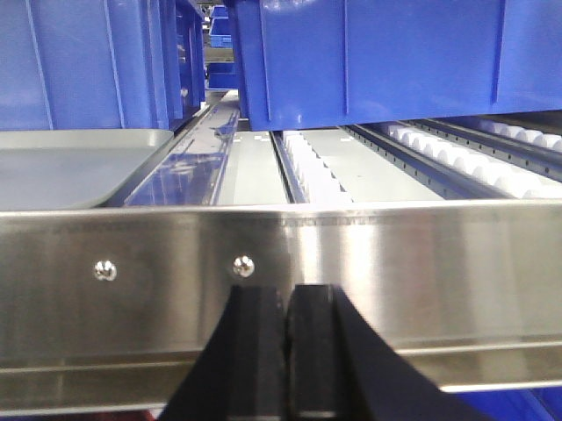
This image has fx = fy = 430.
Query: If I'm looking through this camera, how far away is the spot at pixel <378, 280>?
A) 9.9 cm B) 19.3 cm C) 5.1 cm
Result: B)
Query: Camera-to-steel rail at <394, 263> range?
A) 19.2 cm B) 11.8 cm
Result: A)
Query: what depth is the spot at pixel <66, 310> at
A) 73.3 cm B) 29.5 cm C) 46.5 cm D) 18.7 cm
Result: D)
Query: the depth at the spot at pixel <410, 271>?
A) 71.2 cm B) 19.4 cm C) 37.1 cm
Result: B)
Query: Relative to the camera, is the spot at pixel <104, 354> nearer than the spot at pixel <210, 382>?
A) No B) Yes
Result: A)
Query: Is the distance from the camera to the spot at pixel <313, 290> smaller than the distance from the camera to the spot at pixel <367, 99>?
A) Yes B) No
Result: A)
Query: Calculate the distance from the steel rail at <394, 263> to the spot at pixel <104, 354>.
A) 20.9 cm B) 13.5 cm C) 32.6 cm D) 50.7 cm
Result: B)
